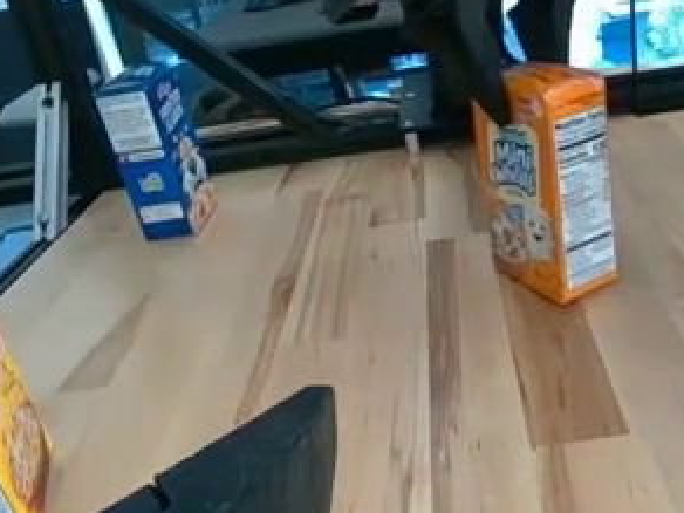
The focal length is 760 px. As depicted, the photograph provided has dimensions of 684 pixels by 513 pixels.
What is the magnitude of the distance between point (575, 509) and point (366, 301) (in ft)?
0.719

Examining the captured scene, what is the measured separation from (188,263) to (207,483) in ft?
1.697

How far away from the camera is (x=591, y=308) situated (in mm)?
413

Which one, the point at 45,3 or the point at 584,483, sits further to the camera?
the point at 45,3

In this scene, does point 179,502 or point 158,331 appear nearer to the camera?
point 179,502

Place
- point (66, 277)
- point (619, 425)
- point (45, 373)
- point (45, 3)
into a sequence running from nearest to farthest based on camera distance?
point (619, 425), point (45, 373), point (66, 277), point (45, 3)

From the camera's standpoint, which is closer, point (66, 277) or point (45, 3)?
point (66, 277)

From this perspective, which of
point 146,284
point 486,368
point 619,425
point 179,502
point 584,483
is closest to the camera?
point 179,502

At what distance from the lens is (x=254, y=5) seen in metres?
1.291

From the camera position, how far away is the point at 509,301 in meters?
0.441

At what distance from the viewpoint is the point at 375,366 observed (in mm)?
408

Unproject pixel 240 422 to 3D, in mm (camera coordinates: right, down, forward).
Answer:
(-49, 83, 389)

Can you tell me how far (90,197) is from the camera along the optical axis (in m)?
0.779

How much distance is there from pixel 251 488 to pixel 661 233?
1.503 feet

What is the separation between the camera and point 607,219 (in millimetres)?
411

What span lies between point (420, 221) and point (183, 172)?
0.192m

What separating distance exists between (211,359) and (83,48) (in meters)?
0.419

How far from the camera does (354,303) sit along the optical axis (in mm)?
478

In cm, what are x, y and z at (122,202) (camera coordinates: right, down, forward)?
(-19.9, -4.9, 74.8)

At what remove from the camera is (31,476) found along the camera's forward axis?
14.18 inches

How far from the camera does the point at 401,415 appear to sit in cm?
36.5

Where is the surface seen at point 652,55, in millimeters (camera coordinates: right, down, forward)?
(326, -212, 766)

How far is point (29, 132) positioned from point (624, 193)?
1307 mm
